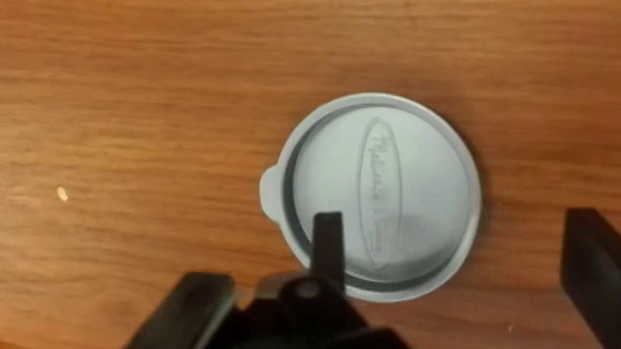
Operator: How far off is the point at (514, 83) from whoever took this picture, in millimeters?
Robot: 186 millimeters
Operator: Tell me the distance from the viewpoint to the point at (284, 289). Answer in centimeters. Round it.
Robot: 12 centimeters
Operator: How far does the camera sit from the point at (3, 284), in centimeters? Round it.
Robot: 27 centimeters
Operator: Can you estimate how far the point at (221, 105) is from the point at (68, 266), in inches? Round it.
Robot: 4 inches
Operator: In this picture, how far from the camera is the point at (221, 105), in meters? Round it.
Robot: 0.22 meters
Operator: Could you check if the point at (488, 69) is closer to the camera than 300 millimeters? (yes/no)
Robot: yes
